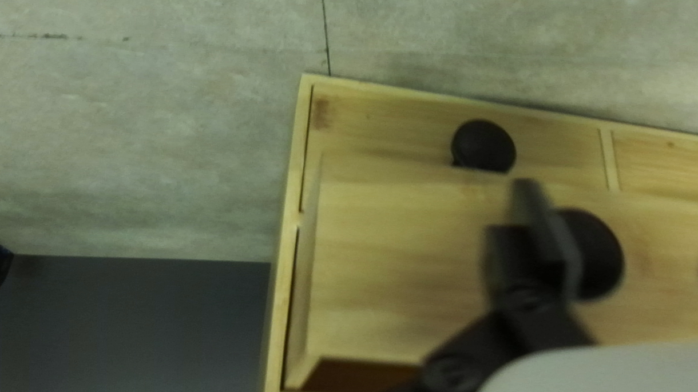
Prompt: At what distance from the camera does the surface at (82, 3) appear?
A) 14.0 centimetres
B) 54.1 centimetres
C) 27.6 centimetres
Response: C

Prompt: Guess how far the surface at (127, 238) is from the lens.
A) 116.0 centimetres
B) 24.4 centimetres
C) 53.2 centimetres
Response: C

Prompt: What's the distance from my viewpoint to the surface at (131, 7)?
A) 42.1 centimetres
B) 27.6 centimetres
C) 11.8 centimetres
D) 18.0 centimetres
Response: B

Prompt: Report the point-to-point distance between the surface at (305, 23) and the surface at (367, 304).
A) 14.3 centimetres
B) 9.7 centimetres
Response: A

Prompt: How far does the surface at (462, 228) lie from the point of view of this shot?
A) 39.1 centimetres
B) 20.6 centimetres
Response: B

Prompt: Checking: how far is the surface at (305, 23) from my camera right now?
A) 7.1 centimetres
B) 27.5 centimetres
C) 14.0 centimetres
Response: B

